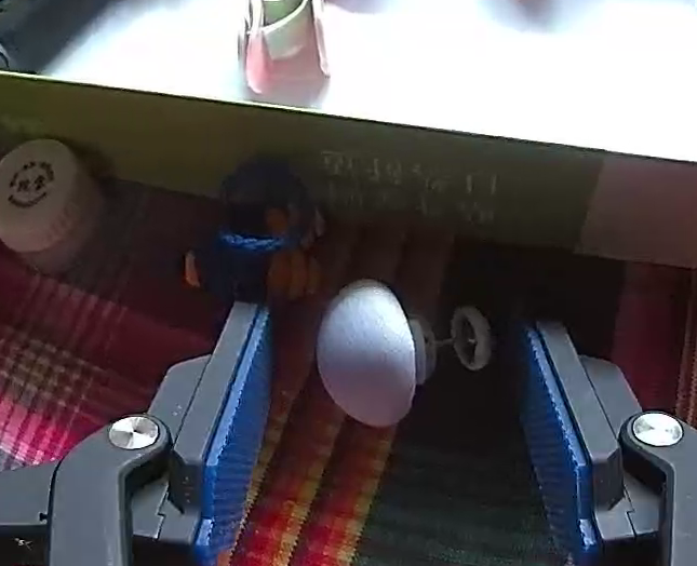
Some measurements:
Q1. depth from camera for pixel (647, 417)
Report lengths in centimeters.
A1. 8.4 centimeters

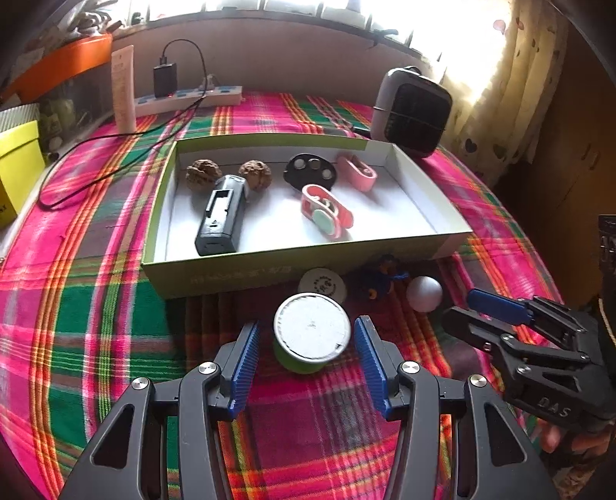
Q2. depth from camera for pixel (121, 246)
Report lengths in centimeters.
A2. 13.9 centimeters

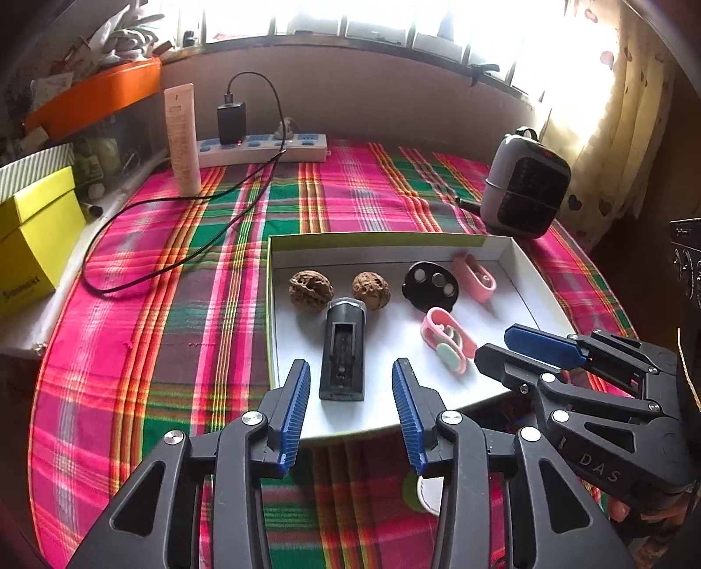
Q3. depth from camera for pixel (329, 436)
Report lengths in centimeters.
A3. 11.2 centimeters

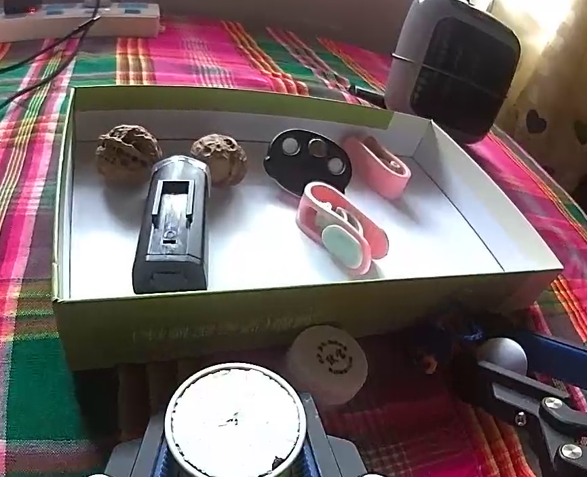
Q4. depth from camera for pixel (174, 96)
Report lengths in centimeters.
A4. 21.3 centimeters

